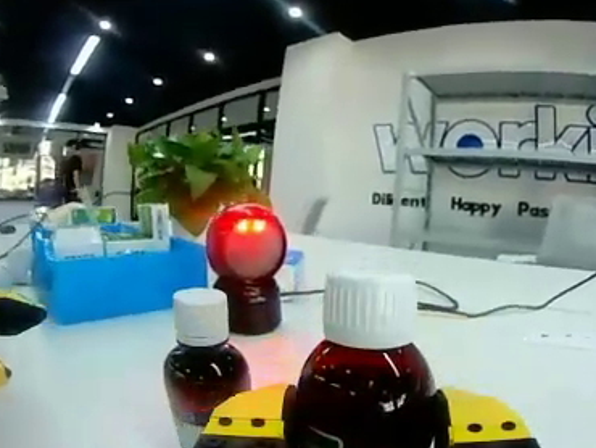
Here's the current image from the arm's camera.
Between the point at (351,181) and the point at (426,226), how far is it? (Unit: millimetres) 846 millimetres.
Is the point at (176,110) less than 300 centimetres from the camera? No.
